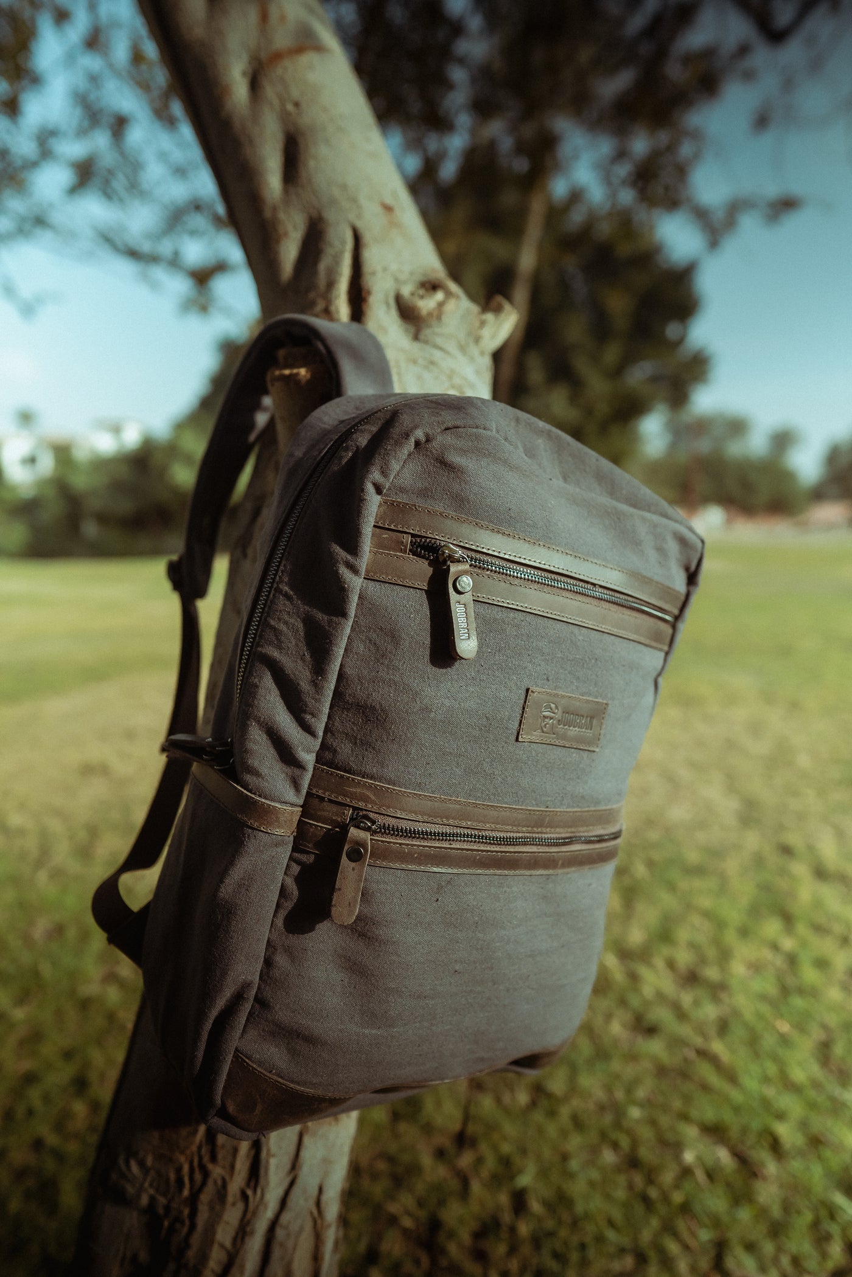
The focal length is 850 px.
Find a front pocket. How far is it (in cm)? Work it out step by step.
Position in the image: (441, 835)
Edge pixels: (298, 830), (620, 840)
Size in pixels = sqrt((620 - 298)**2 + (840 - 830)**2) = 322 px
Real size ~ 18.0 cm
Distance = focal length * real size / size in pixels = 850 * 18.0 / 322 = 47.5 cm
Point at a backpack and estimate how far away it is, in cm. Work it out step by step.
Position in the image: (398, 750)
Edge pixels: (303, 1120), (482, 399)
Size in pixels = sqrt((482 - 303)**2 + (1120 - 399)**2) = 743 px
Real size ~ 41.5 cm
Distance = focal length * real size / size in pixels = 850 * 41.5 / 743 = 47.5 cm
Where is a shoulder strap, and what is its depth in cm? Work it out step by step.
Position in the image: (195, 566)
Edge pixels: (108, 939), (302, 315)
Size in pixels = sqrt((302 - 108)**2 + (939 - 315)**2) = 653 px
Real size ~ 46.9 cm
Distance = focal length * real size / size in pixels = 850 * 46.9 / 653 = 61.0 cm
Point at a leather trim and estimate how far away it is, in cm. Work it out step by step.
Position in the image: (302, 1103)
Edge pixels: (220, 1106), (562, 1050)
Size in pixels = sqrt((562 - 220)**2 + (1106 - 1050)**2) = 347 px
Real size ~ 19.5 cm
Distance = focal length * real size / size in pixels = 850 * 19.5 / 347 = 47.8 cm
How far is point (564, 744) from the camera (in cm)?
50.5
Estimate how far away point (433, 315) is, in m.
0.610
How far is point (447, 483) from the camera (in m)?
0.456
